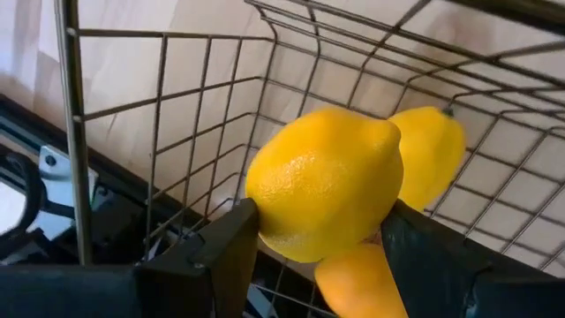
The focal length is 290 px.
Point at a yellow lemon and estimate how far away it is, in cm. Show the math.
Pixel: (324, 173)
Opposite edges: (259, 209), (398, 151)
Apparent size = √((398 - 259)² + (209 - 151)²) = 151 px
Physical size ≈ 4.7 cm
Distance = focal length × physical size / apparent size = 290 × 4.7 / 151 = 9.0 cm
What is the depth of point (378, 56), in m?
0.170
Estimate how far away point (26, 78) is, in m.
0.234
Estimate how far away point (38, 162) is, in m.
0.243
